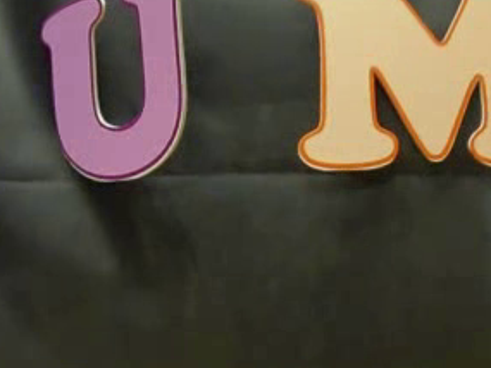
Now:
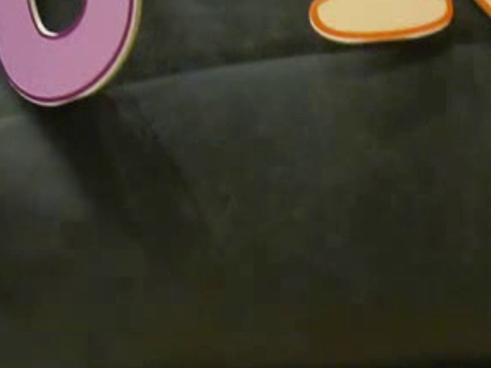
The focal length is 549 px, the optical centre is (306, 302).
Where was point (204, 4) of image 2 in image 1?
[225, 123]
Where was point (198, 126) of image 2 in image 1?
[210, 215]
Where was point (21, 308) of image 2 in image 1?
[48, 333]
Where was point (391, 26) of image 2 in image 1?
[353, 160]
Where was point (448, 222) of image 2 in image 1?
[378, 301]
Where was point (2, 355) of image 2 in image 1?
out of view
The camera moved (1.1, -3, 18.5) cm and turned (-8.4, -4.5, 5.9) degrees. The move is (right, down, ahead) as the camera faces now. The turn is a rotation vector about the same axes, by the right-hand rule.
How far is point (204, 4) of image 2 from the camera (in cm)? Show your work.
In image 1: (225, 123)
Lens distortion: too large to triangulate
Estimated depth ≈ 40.8 cm
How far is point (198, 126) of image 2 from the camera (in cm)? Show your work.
In image 1: (210, 215)
Lens distortion: too large to triangulate
Estimated depth ≈ 45.0 cm
